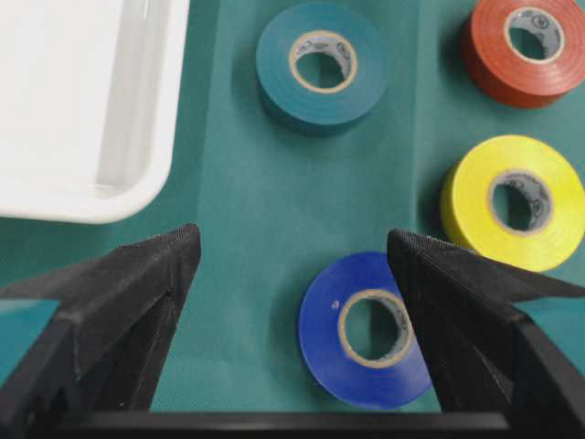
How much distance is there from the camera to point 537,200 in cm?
31.4

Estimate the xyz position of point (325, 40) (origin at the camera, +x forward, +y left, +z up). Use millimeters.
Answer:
(319, -24, 96)

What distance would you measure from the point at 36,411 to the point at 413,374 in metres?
0.22

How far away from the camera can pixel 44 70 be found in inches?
12.17

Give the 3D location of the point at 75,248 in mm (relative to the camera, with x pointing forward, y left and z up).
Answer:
(290, 103, -16)

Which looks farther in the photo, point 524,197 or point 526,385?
point 524,197

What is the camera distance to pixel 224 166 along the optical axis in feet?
1.01

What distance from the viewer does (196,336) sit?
0.938 feet

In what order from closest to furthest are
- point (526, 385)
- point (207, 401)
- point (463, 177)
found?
1. point (526, 385)
2. point (207, 401)
3. point (463, 177)

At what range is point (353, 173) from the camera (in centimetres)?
31.6

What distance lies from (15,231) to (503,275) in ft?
0.82

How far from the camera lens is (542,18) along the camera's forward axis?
336 mm

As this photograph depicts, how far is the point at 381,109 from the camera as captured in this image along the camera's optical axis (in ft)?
1.07

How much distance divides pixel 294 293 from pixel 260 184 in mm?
60

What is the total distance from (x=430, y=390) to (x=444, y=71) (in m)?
0.18

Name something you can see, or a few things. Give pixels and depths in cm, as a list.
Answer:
- blue roll [328,337]: 27.6 cm

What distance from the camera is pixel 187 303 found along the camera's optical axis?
0.29 meters

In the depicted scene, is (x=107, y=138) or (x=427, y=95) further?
(x=427, y=95)
